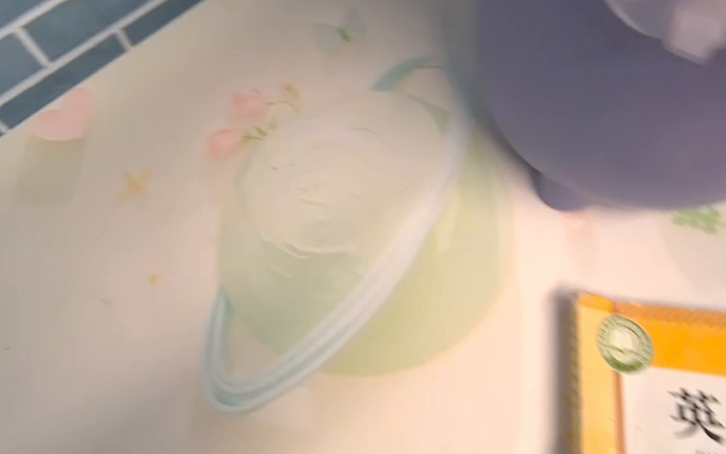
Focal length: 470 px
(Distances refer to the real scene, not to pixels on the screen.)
| dist the spot at pixel 628,414 to the spot at pixel 116,370 | 29.4 centimeters. |
| the spot at pixel 686,349 to the spot at pixel 46,153 straight line | 45.3 centimeters. |
| the spot at pixel 116,217 depth value | 33.5 centimeters. |
